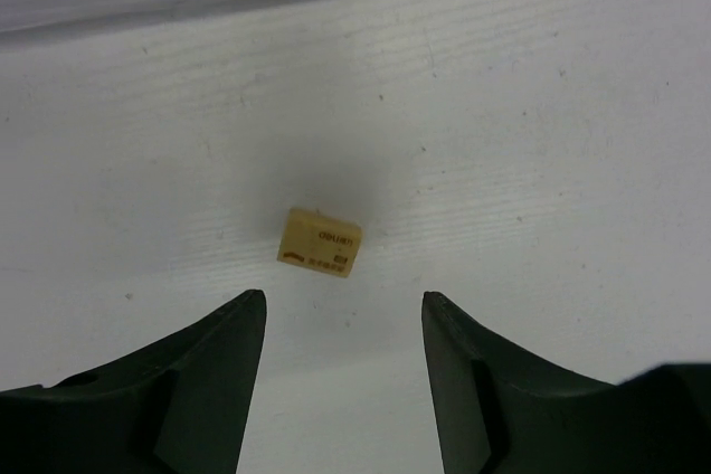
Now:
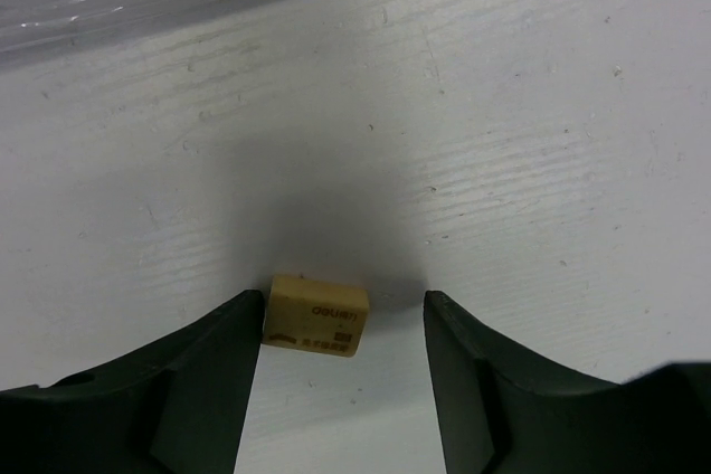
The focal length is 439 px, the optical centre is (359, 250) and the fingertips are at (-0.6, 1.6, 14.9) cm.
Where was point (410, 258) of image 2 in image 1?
[400, 203]
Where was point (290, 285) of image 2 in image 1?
[303, 214]
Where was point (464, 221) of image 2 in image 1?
[446, 177]
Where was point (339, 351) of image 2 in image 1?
[337, 271]
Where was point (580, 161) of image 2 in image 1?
[535, 138]
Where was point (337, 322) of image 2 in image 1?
[337, 246]
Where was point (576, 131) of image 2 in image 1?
[532, 114]
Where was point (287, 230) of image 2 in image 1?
[307, 173]
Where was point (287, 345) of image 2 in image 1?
[297, 263]
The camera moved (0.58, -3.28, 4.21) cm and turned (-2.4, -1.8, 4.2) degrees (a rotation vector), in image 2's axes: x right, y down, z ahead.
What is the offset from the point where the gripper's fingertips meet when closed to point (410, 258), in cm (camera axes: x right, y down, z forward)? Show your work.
In image 1: (400, 203)
Lens distortion: small
Without the rotation = (400, 203) rotated by (2.4, 1.8, -4.2) degrees = (410, 181)
Shift in y = 181 - 258 = -77 px
Pixels from centre = 181 - 250 = -69 px
Depth = (focal length * move down - pixels from centre * move ahead) / shift = (439 * (-3.28) - (-69) * 4.21) / (-77) = (-1439.92 - (-290.49)) / (-77) = -1149.43 / (-77) = 14.9 cm
Right of the camera = (x - centre x) * depth / focal length = (410 - 359) * 14.9 / 439 = 1.7 cm
Down from the camera = (y - centre y) * depth / focal length = (258 - 250) * 14.9 / 439 = 0.3 cm
Offset = (right, down, depth) - fingertips = (1.7, 0.3, 14.9) - (-0.6, 1.6, 14.9) = (2.3, -1.3, 0.0) cm
Would closing now pinch that exact spot? maybe
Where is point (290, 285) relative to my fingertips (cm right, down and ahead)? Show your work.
In image 1: (303, 214)
Lens distortion: small
Without the rotation = (303, 214) rotated by (2.4, 1.8, -4.2) degrees = (314, 199)
Shift in y = 199 - 285 = -86 px
Pixels from centre = 199 - 250 = -51 px
Depth = (focal length * move down - pixels from centre * move ahead) / shift = (439 * (-3.28) - (-51) * 4.21) / (-86) = (-1439.92 - (-214.71)) / (-86) = -1225.21 / (-86) = 14.2 cm
Right of the camera = (x - centre x) * depth / focal length = (290 - 359) * 14.2 / 439 = -2.2 cm
Down from the camera = (y - centre y) * depth / focal length = (285 - 250) * 14.2 / 439 = 1.1 cm
Offset = (right, down, depth) - fingertips = (-2.2, 1.1, 14.2) - (-0.6, 1.6, 14.9) = (-1.6, -0.5, -0.7) cm
Would closing now pinch that exact spot? yes
